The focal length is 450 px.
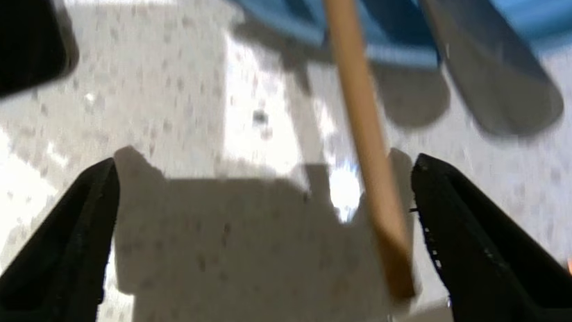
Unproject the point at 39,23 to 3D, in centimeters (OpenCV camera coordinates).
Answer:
(-7.3, -4.1, 12.7)

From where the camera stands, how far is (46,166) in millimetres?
131

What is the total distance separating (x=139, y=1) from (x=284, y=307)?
4.15 inches

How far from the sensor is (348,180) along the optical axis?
0.474 ft

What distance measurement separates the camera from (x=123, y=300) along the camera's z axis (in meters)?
0.134

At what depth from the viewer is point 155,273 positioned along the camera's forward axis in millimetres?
135

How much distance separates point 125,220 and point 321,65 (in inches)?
3.07

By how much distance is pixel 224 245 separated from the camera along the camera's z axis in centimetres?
13.8

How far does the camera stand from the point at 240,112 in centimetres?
14.0

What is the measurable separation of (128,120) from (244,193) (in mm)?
42

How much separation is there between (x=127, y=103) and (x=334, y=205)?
0.072 m

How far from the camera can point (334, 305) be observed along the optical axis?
0.468ft

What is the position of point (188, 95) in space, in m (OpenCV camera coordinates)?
(-0.031, -0.020, 0.138)

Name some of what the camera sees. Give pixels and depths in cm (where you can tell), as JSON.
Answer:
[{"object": "light-wood chopstick", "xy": [363, 125]}, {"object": "speckled countertop", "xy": [172, 112], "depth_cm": 13.7}, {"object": "grey spoon handle", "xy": [478, 57]}]

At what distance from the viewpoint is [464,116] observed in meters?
0.150
